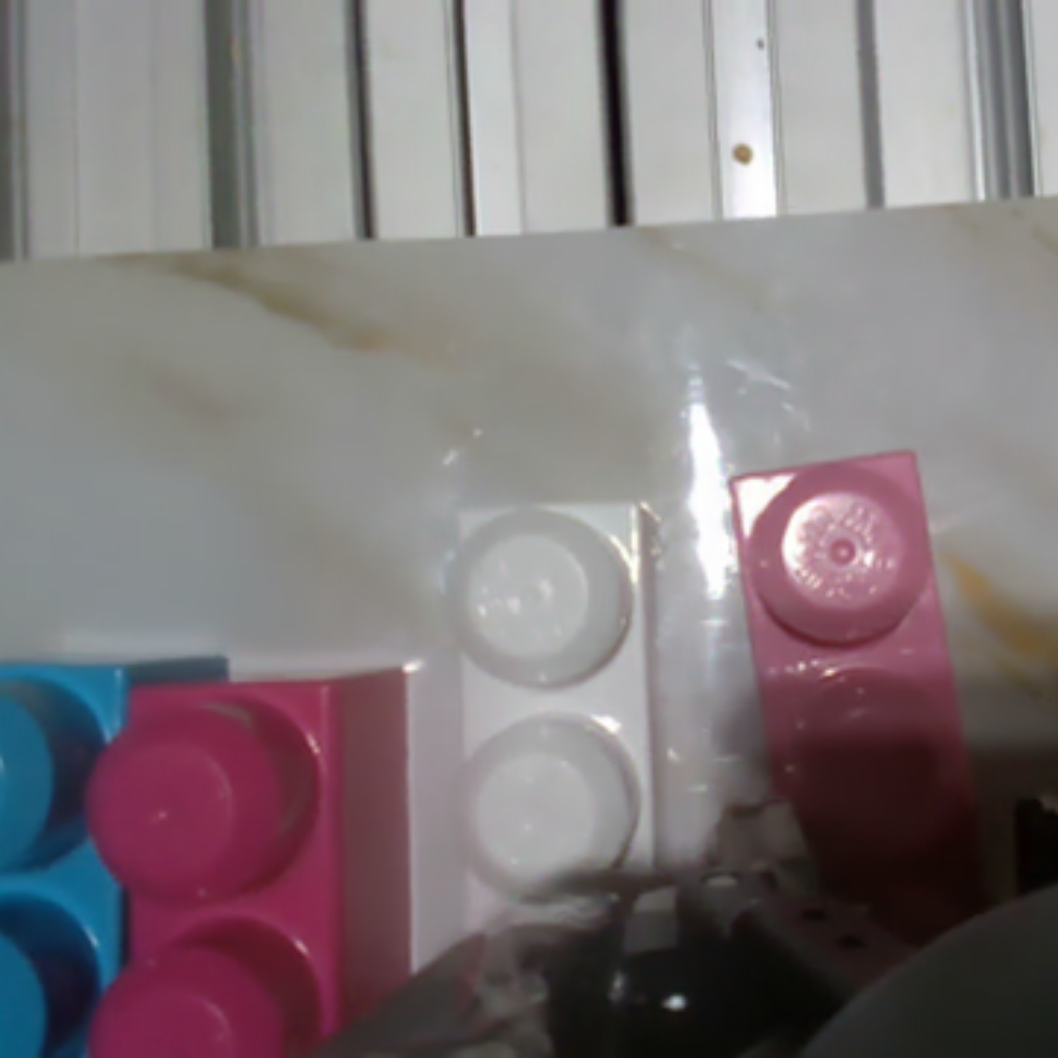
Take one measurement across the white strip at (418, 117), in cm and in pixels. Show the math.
Actual span ≈ 1.7 cm
Endpoints: (369, 120), (460, 116)
Span in the image = √((460 - 369)² + (120 - 116)²) = 91 px
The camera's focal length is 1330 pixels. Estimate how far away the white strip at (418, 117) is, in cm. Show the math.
Depth = focal length · actual span / span in the image = 1330 · 1.7 / 91 = 24.8 cm
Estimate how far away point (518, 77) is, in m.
0.243
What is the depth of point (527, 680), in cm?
20.2
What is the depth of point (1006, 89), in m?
0.238
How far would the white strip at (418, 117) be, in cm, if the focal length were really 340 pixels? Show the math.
Depth = focal length · actual span / span in the image = 340 · 1.7 / 91 = 6.4 cm
